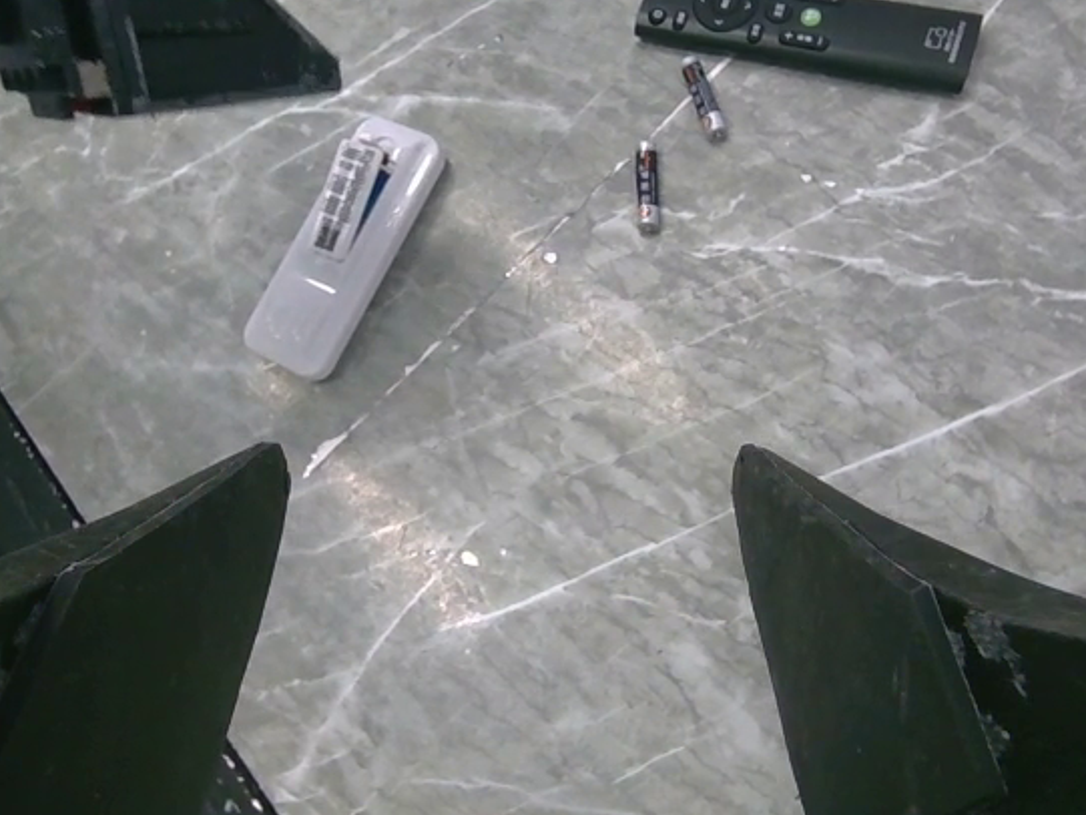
In this wrist photo, which way must the long black remote at (844, 35) be shifted sideways to sit at the horizontal centre? -> left
Check this for me: is the white rectangular remote at (384, 175) wider than 9.7 cm? -> no
Toward which side of the frame must the white rectangular remote at (384, 175) be moved to get to the long black remote at (844, 35)? Say left or right. -> right
I need the image direction: is the white rectangular remote at (384, 175) up or down from the long black remote at (844, 35) in this shot? -> down
